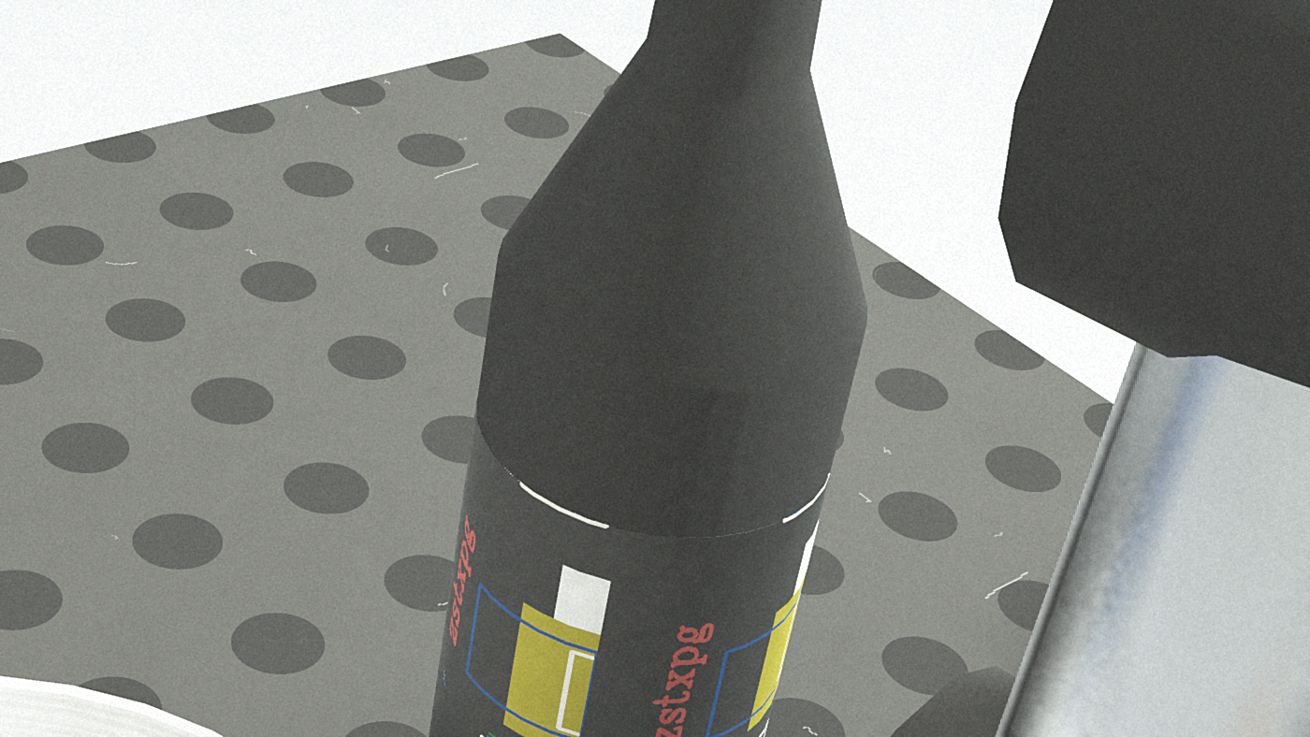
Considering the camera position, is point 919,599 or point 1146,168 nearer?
point 1146,168

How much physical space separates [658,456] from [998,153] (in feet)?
7.271

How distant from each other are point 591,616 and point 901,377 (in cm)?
34.9

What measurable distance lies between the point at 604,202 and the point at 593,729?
117 millimetres

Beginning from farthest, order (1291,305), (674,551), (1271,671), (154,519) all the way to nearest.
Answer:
1. (154,519)
2. (674,551)
3. (1271,671)
4. (1291,305)

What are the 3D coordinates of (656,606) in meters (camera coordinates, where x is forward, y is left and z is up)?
(0.475, 0.000, -0.048)

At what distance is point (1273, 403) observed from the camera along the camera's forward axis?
9.87 inches

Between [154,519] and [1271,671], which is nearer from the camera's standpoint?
[1271,671]

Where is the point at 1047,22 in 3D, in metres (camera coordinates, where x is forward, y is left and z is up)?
(0.245, -0.041, 0.036)

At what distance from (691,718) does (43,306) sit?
0.350 meters

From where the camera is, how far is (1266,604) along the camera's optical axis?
258 mm

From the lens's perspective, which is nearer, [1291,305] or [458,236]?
[1291,305]

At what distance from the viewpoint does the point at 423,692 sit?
0.639m

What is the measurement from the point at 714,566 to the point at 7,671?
23.8cm

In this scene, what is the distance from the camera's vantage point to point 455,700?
20.31 inches

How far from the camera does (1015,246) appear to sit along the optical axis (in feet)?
0.864

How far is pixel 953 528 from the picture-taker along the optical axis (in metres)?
0.740

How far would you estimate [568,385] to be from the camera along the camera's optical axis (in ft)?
1.488

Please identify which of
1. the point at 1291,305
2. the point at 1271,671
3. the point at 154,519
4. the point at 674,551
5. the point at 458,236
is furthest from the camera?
the point at 458,236

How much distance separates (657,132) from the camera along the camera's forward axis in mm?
440

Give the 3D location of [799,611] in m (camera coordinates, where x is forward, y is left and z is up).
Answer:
(0.694, -0.043, -0.072)

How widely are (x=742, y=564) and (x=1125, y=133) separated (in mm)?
244

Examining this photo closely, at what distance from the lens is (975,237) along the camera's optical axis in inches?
96.61
